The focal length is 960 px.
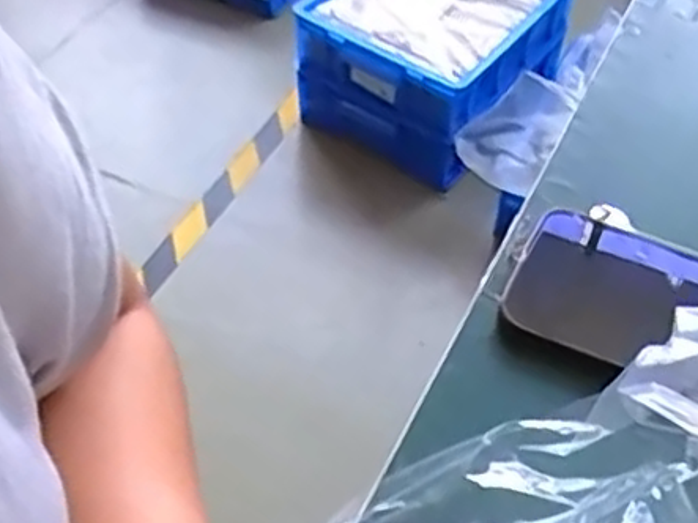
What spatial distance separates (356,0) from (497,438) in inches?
52.14

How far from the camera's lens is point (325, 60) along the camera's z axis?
5.063ft

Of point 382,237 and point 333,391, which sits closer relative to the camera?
point 333,391

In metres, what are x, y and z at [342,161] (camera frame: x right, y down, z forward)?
(-0.009, -0.167, 1.622)

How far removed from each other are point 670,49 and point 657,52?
11 millimetres

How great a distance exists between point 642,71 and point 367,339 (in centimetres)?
87.2

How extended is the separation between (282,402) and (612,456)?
3.214ft

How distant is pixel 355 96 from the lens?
153.6cm

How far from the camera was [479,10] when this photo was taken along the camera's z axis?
5.096ft

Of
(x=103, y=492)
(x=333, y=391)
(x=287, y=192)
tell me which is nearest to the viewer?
(x=103, y=492)

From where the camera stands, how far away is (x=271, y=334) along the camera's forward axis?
4.564 feet

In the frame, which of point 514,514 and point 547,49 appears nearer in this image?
point 514,514

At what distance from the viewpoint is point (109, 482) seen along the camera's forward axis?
1.042ft

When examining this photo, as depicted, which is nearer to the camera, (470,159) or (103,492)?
(103,492)

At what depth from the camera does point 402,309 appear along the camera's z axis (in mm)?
1385

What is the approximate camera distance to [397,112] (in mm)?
1493

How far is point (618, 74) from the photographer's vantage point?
1.702 ft

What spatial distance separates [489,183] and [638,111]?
906 mm

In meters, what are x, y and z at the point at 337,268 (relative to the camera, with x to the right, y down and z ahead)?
(-0.016, 0.011, 1.476)

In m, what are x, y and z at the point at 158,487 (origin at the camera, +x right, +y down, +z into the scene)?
(-0.064, 0.076, 0.327)

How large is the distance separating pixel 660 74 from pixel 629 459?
11.00 inches

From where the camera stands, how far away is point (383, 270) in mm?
1459

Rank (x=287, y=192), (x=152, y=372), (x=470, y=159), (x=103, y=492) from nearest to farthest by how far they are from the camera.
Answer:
1. (x=103, y=492)
2. (x=152, y=372)
3. (x=470, y=159)
4. (x=287, y=192)
